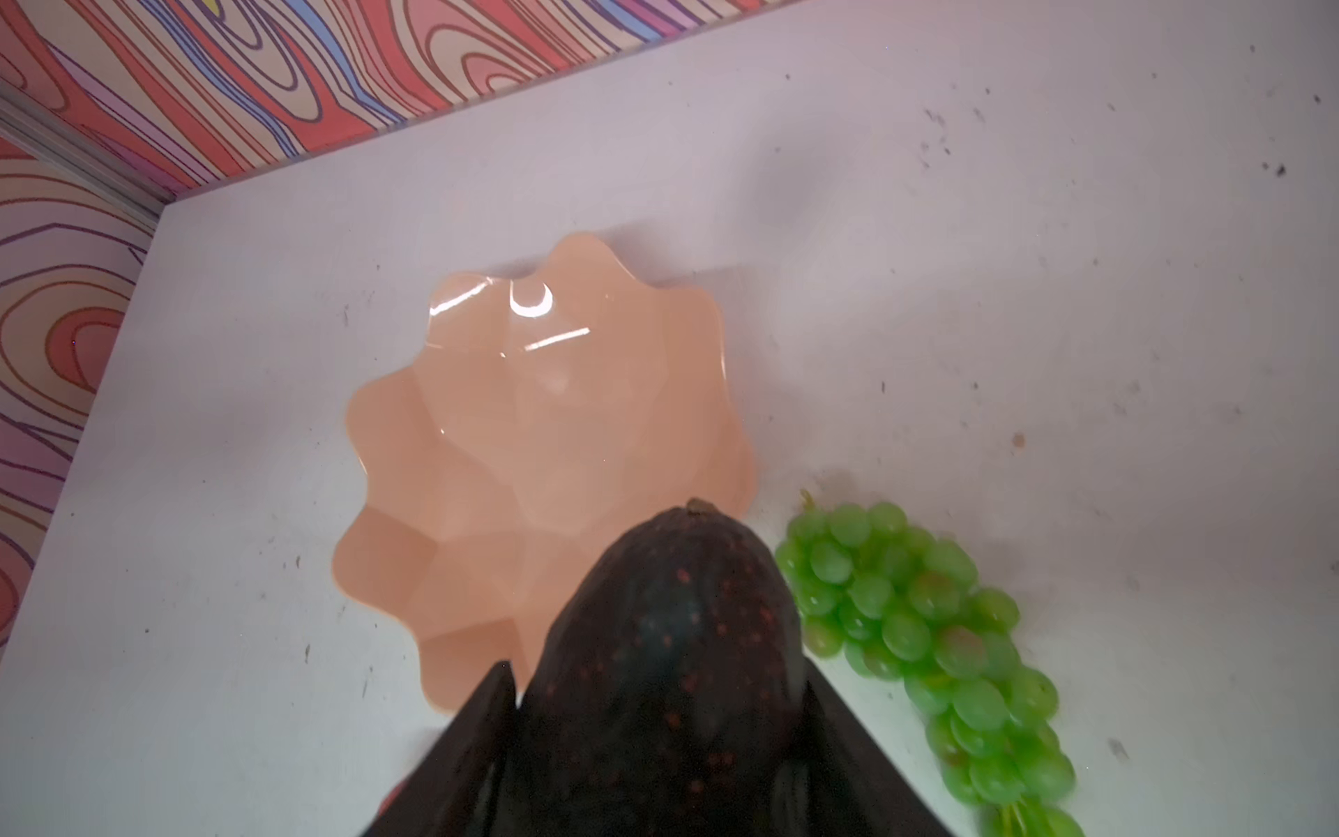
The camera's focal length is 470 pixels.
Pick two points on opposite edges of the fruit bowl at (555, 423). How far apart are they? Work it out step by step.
True size ≈ 25.5 cm
Edges: (345, 593), (713, 302)
Size in pixels = √((713 − 345)² + (593 − 302)²) = 469 px
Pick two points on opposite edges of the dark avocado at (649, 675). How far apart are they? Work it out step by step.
True size ≈ 4.3 cm
Edges: (541, 658), (801, 699)
Size in pixels = √((801 − 541)² + (699 − 658)²) = 263 px
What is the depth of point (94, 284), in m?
0.545
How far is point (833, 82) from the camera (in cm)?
37.0
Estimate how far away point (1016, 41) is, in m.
0.339
